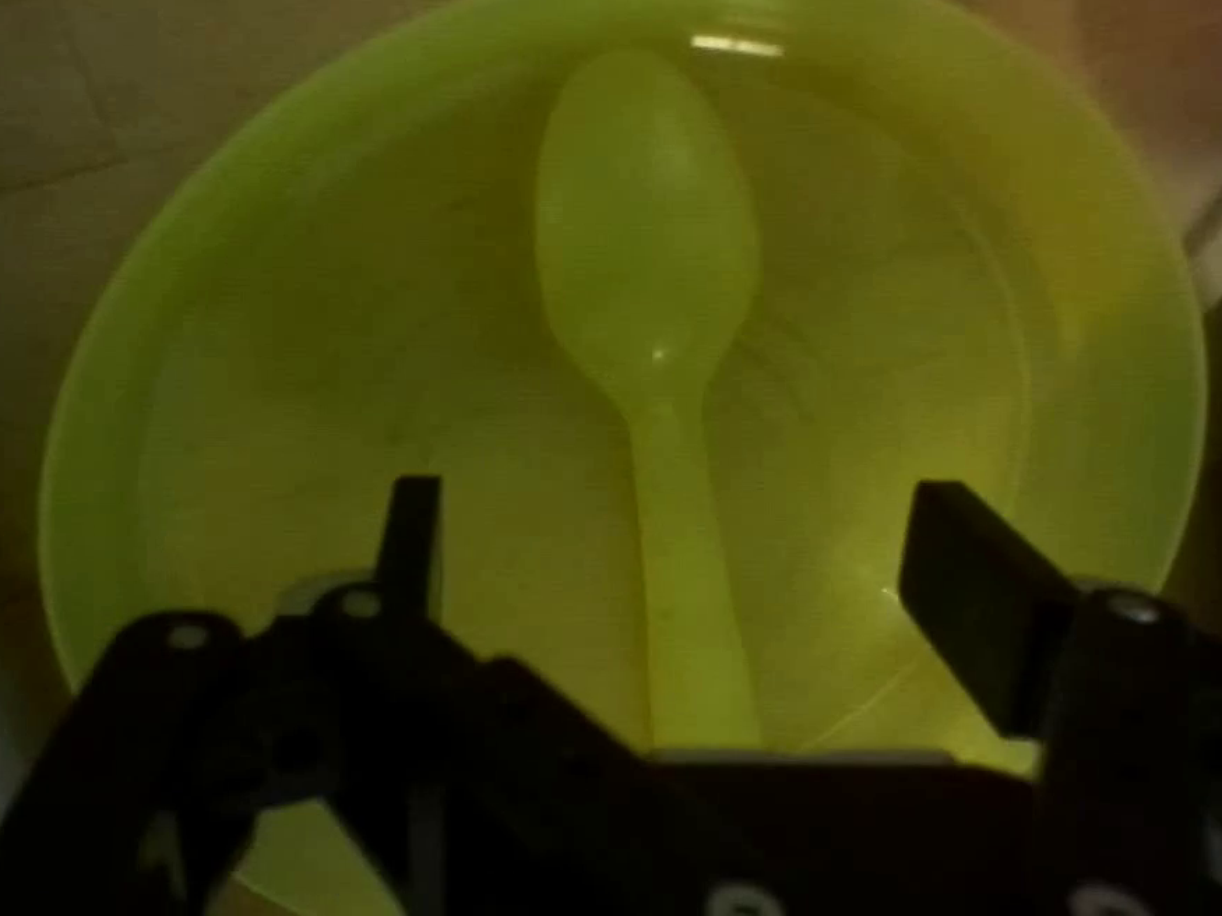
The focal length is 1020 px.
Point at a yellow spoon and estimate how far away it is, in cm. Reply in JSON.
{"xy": [644, 205], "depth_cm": 15.2}
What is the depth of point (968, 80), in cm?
15.5
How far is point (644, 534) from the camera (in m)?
0.186
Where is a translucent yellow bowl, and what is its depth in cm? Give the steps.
Pixel: (321, 355)
Opposite edges: (109, 287), (1203, 404)
Size in the image = sqrt((1203 - 109)^2 + (404 - 287)^2) = 1100 px
Actual size: about 18.8 cm
Distance = focal length * actual size / size in the image = 1020 * 18.8 / 1100 = 17.4 cm
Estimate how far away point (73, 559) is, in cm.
17.1
